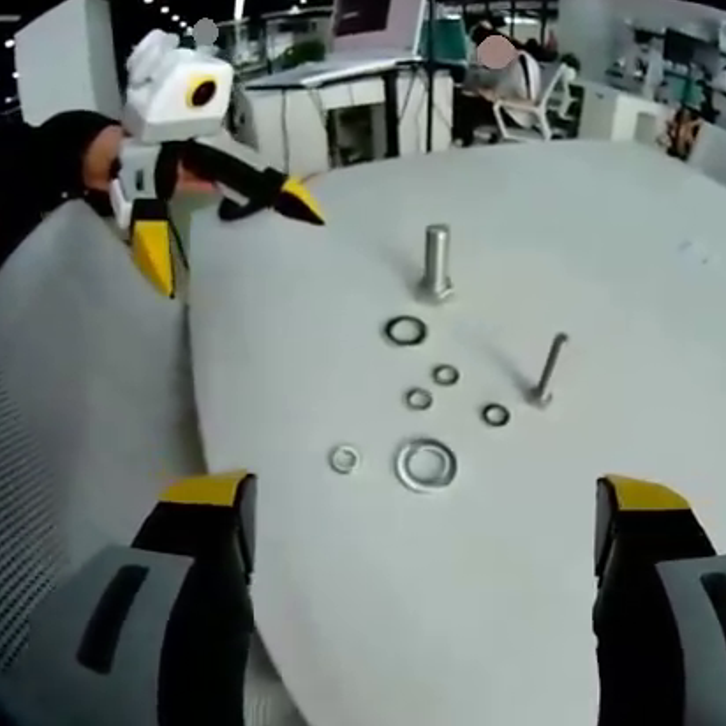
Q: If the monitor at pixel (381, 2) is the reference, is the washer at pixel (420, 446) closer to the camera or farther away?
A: Closer.
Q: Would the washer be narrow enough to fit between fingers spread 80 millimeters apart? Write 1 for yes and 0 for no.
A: 1
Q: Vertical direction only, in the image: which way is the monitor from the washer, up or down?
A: Up.
